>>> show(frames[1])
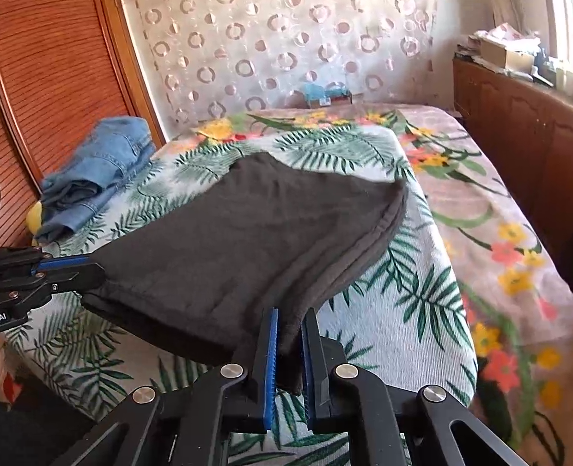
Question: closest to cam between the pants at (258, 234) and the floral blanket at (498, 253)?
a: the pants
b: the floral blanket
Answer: a

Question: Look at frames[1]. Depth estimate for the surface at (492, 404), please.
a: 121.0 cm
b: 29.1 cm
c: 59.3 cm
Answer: b

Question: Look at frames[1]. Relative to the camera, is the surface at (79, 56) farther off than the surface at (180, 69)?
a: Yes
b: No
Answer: b

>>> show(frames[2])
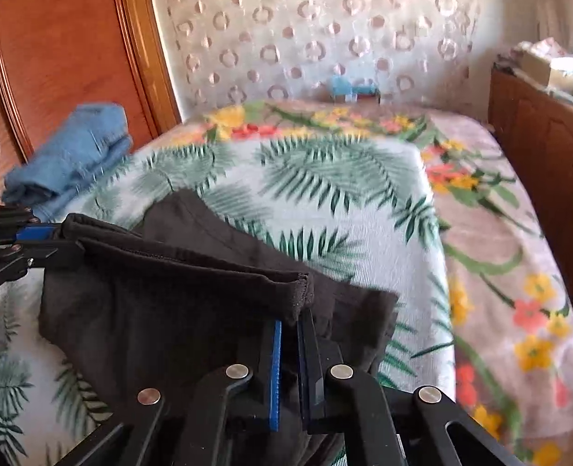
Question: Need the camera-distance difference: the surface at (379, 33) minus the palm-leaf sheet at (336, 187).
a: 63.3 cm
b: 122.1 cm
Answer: b

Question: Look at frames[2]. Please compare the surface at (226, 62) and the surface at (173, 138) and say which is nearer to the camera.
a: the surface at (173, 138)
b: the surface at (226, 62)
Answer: a

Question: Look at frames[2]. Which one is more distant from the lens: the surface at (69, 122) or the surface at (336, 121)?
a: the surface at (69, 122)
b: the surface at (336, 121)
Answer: b

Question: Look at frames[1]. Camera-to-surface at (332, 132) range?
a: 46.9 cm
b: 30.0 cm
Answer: a

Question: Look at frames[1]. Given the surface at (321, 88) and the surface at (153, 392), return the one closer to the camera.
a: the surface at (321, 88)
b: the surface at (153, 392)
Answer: b

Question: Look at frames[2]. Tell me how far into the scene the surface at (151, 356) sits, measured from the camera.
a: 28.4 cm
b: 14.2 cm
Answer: b

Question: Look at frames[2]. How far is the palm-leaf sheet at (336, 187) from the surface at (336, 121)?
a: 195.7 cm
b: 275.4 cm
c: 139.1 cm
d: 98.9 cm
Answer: d

